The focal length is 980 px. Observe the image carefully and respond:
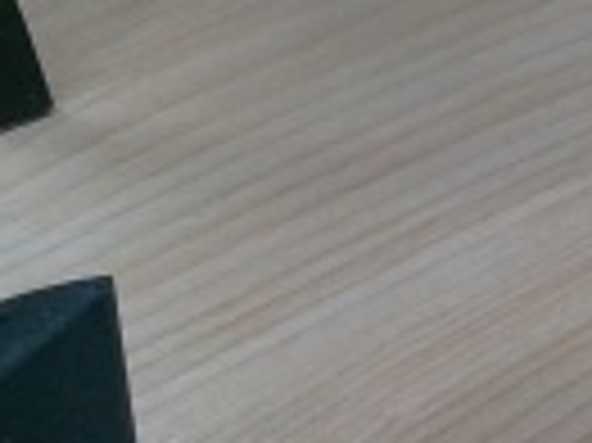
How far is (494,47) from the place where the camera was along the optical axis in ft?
0.60

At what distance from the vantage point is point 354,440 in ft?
0.41

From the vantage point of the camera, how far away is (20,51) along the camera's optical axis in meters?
0.17

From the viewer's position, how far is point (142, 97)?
18.2cm

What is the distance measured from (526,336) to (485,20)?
0.08m

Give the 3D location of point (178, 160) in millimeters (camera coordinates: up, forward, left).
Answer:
(10, 168, 18)

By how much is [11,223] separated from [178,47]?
0.05 meters

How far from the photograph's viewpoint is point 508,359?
0.13m

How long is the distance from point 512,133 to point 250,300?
53mm

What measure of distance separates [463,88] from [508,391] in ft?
0.22

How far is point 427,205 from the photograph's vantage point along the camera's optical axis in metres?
0.15

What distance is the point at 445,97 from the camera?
0.566 ft

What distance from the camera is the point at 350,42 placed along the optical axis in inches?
7.37

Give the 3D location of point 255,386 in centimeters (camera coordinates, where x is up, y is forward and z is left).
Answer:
(-2.2, 13.2, 0.5)

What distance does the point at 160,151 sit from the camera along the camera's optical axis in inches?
6.70

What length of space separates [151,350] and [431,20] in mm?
89

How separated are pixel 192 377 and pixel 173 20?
8.8cm

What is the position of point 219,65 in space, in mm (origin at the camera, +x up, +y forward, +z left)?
(28, 186, 13)
